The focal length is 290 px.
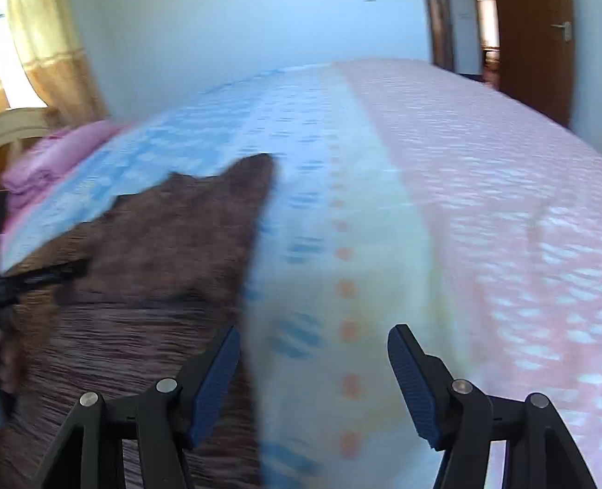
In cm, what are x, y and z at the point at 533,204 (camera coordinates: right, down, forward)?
(20.0, -3.7, 18.4)

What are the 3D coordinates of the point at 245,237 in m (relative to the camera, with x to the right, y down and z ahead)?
(-0.043, -0.006, 0.220)

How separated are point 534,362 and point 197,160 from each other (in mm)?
448

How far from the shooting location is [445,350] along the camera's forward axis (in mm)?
125

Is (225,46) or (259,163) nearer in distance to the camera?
(259,163)

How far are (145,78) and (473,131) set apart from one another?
8.119 feet

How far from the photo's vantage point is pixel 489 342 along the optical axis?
11.9 centimetres

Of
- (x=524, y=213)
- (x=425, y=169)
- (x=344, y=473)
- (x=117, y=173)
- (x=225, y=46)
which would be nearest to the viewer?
(x=344, y=473)

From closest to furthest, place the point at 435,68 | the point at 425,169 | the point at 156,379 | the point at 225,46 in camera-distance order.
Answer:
1. the point at 156,379
2. the point at 425,169
3. the point at 435,68
4. the point at 225,46

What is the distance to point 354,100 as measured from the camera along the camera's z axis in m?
0.488

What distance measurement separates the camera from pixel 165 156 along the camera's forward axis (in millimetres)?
485

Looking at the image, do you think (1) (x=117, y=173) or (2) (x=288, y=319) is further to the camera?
(1) (x=117, y=173)

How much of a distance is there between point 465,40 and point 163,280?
439.1cm

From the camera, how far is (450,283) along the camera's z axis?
15.3 cm

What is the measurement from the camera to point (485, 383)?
0.343ft

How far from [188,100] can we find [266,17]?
1181mm

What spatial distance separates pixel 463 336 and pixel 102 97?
2308 millimetres

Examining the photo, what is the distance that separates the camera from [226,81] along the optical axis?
1.899 meters

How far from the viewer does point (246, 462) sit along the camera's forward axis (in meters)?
0.099

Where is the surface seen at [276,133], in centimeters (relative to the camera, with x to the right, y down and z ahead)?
(-3.8, -16.7, 40.5)

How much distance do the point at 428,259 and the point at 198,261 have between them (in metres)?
0.166

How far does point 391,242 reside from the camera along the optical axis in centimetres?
19.2

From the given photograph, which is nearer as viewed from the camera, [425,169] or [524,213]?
[524,213]
